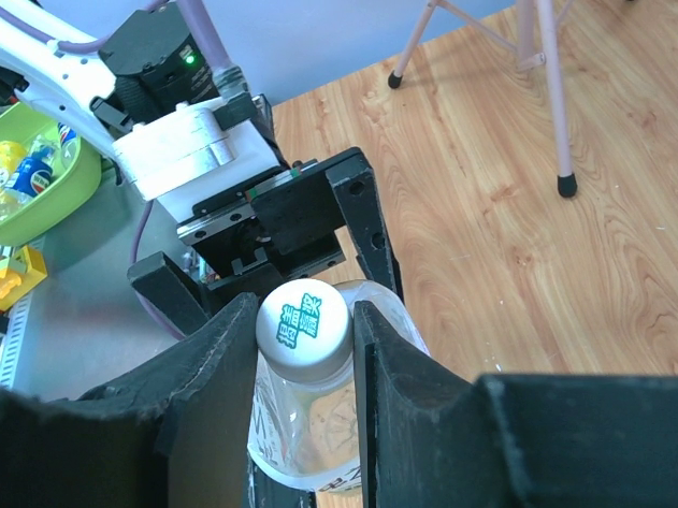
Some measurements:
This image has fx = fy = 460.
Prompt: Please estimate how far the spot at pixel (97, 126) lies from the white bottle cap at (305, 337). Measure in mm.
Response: That's roughly 420 mm.

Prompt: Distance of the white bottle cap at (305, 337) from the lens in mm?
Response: Roughly 132 mm from the viewpoint.

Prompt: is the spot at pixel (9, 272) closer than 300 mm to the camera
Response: Nope.

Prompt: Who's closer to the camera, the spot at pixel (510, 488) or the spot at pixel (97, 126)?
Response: Should be the spot at pixel (510, 488).

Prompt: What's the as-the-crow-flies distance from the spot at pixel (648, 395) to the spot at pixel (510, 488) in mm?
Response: Around 12 mm, point to point.

